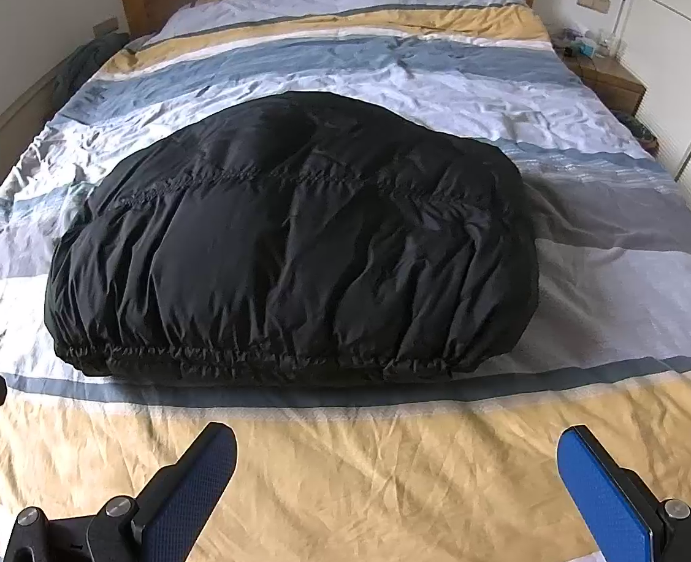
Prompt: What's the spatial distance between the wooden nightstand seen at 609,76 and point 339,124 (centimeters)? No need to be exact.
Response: ~141cm

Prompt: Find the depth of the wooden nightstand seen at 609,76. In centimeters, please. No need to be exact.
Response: Estimated at 109cm.

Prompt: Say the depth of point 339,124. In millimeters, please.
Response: Roughly 409mm from the viewpoint.

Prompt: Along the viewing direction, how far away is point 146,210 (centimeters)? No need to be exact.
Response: Approximately 35cm.

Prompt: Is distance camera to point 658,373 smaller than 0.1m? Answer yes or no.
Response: no

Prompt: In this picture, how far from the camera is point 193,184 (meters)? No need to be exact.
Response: Maybe 0.35m.

